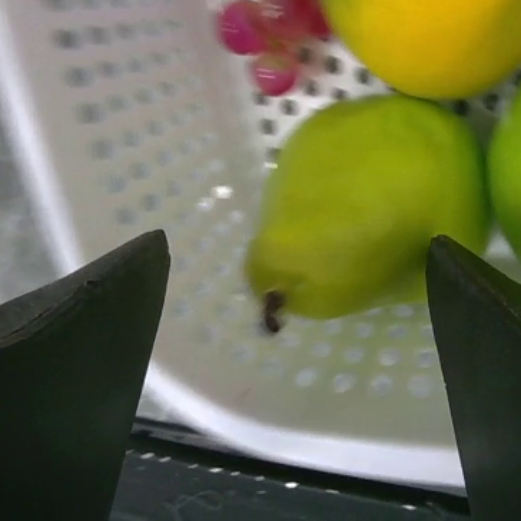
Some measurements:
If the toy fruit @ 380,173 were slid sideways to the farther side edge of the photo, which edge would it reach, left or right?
left
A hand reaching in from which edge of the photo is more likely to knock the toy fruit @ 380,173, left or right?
right
